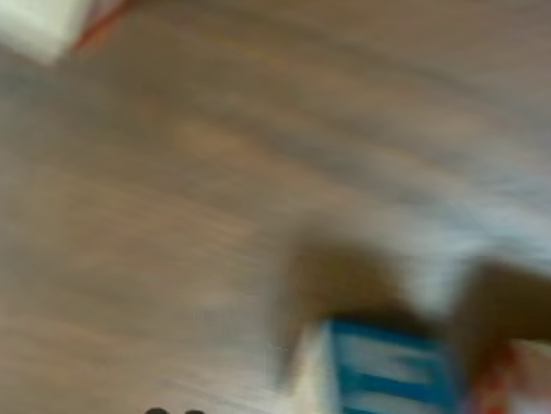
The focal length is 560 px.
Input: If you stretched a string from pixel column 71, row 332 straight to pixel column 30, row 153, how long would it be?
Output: 5.0 cm
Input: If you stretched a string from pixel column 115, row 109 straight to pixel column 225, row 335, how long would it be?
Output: 6.3 cm
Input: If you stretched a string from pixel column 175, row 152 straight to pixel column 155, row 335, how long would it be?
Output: 5.1 cm
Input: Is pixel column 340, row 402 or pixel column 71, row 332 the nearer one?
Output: Pixel column 340, row 402
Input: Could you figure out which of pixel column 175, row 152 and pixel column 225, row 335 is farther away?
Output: Pixel column 225, row 335
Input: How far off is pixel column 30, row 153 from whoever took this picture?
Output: 11.6 cm
